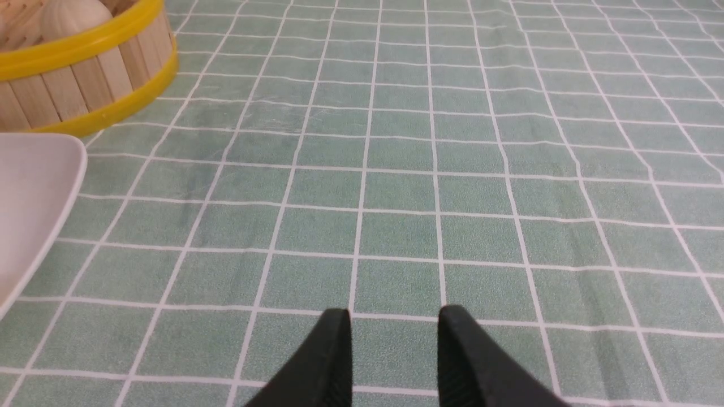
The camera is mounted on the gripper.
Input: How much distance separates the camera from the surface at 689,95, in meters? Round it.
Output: 0.44 meters
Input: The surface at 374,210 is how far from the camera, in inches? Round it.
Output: 13 inches
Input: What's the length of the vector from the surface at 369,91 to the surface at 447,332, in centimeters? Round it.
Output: 36 centimeters
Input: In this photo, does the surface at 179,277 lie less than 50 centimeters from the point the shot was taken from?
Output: yes
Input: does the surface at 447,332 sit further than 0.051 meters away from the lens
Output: yes
